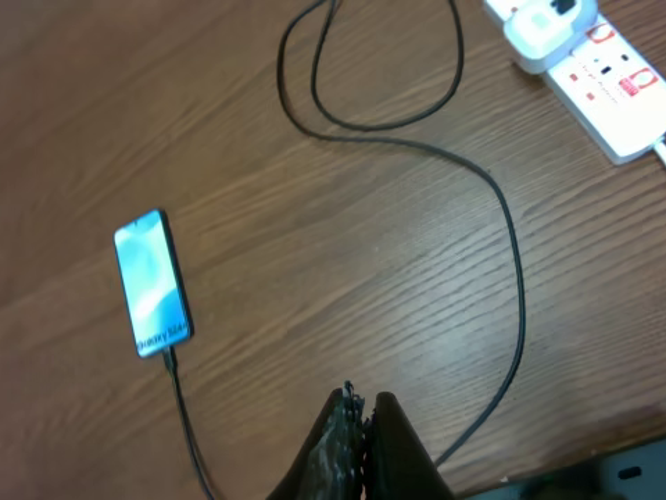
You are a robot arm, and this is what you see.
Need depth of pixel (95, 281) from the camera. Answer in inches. around 22.7 inches
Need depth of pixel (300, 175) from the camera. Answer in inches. around 18.9 inches
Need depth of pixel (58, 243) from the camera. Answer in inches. around 24.1 inches
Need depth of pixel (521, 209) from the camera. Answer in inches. around 15.2 inches
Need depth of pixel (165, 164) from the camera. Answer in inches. around 22.0 inches
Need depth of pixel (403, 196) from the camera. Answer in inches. around 17.0 inches
